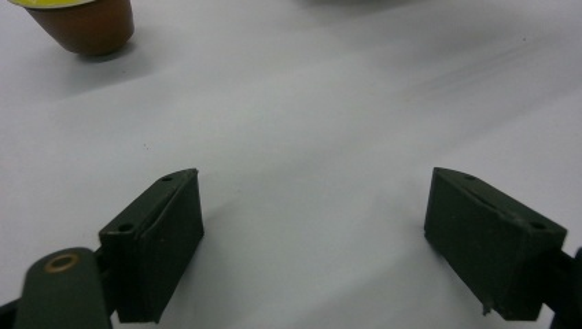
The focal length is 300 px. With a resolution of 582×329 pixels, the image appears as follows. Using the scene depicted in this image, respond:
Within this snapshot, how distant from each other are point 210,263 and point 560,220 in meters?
0.126

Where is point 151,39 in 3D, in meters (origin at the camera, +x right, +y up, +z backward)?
(-0.082, 0.074, -0.175)

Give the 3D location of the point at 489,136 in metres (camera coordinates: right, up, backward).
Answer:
(0.089, 0.013, -0.133)

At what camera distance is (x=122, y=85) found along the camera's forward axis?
0.486 feet

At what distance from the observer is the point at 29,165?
117mm

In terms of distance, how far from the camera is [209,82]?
15.1 centimetres

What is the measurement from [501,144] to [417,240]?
67 millimetres

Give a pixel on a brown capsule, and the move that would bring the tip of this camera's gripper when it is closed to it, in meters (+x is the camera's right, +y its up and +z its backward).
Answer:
(85, 23), offset (-0.104, 0.072, -0.022)

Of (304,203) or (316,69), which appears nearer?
(304,203)

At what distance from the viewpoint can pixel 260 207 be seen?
108mm

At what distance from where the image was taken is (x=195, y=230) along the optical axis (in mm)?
93

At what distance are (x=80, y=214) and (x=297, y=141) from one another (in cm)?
8.5

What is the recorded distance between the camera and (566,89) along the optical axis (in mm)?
156

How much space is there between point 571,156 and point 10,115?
0.814ft

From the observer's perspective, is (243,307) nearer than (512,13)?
Yes

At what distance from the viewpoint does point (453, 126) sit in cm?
13.6

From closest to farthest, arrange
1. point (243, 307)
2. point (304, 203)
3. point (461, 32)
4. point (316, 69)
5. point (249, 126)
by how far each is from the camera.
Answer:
point (243, 307) < point (304, 203) < point (249, 126) < point (316, 69) < point (461, 32)

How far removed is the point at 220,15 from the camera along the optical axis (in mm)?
194
